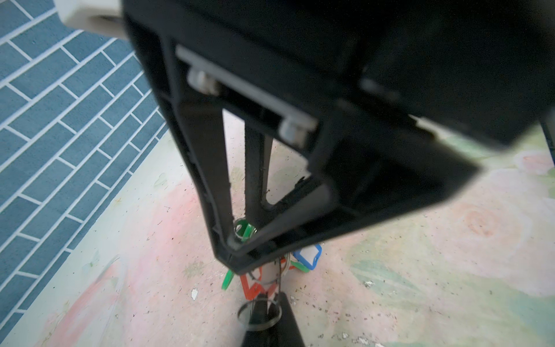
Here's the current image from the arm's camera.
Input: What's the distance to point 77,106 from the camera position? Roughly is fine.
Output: about 18 in
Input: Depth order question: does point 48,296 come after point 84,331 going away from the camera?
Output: yes
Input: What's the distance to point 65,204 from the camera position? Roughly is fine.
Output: about 17 in
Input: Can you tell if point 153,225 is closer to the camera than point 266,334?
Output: no
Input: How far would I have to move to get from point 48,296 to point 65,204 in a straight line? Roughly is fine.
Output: about 7 in
